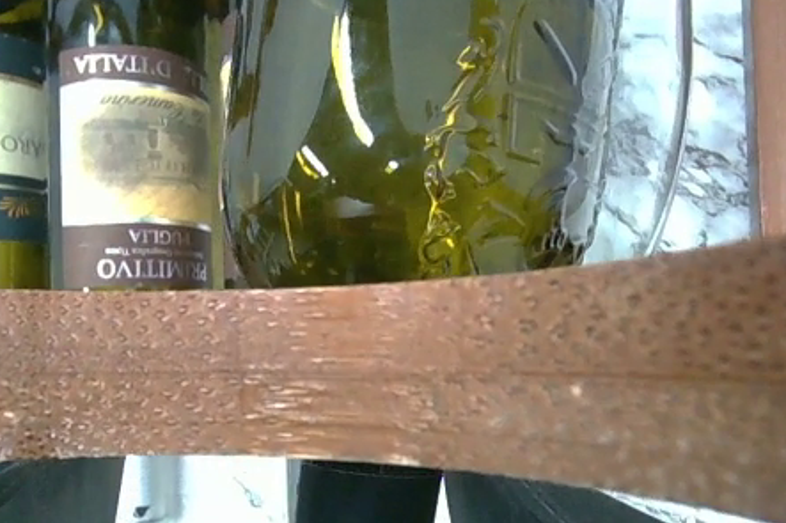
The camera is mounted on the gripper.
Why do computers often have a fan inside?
A fan moves hot air away from parts like the processor so they don't overheat.
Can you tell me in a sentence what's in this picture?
It shows upside-down labelled wine bottles next to a large piece of embossed clear glassware with green glass showing through it, all behind a brown wood-like bar.
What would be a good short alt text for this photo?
Upside-down wine bottles and embossed glassware behind a brown bar.
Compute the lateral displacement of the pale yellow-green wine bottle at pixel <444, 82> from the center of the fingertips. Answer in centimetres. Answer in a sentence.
Laterally, the pale yellow-green wine bottle at pixel <444, 82> lies away from the gripper tips by 2.6 centimetres right.
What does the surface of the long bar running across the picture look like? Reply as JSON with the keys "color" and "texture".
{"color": "brown", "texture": "speckled with small dark flecks and pits"}
